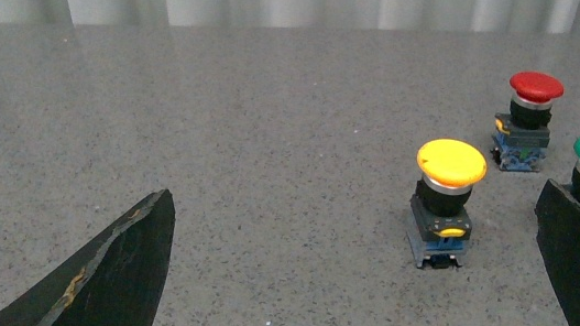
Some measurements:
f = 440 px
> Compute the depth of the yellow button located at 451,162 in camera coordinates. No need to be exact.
249 mm
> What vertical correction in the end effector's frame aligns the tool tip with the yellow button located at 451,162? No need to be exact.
down 82 mm
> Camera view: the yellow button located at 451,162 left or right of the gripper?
right
